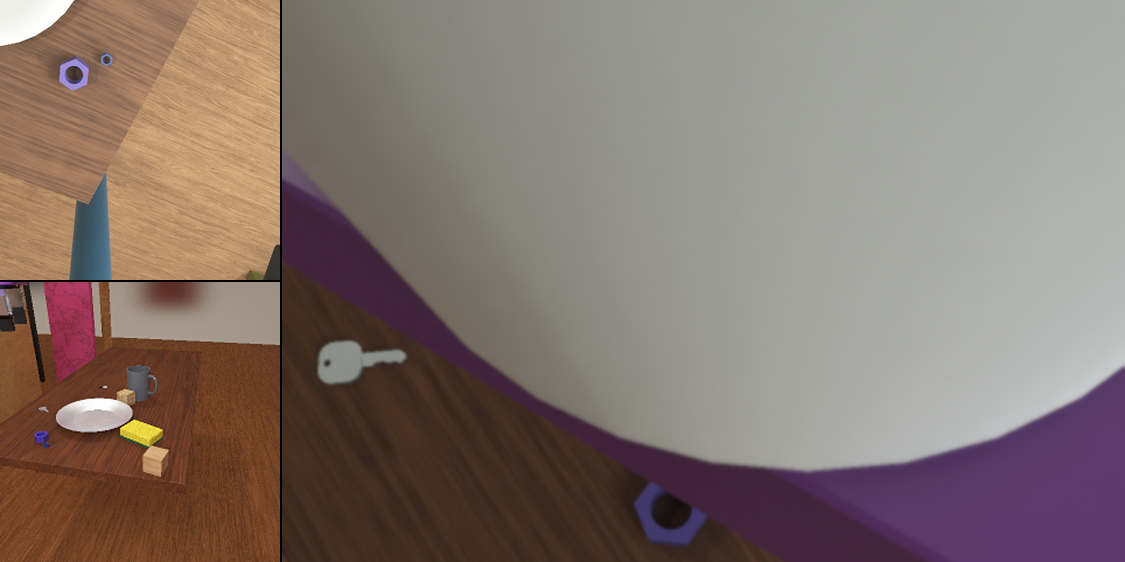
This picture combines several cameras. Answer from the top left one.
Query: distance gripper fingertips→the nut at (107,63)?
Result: around 0.289 m
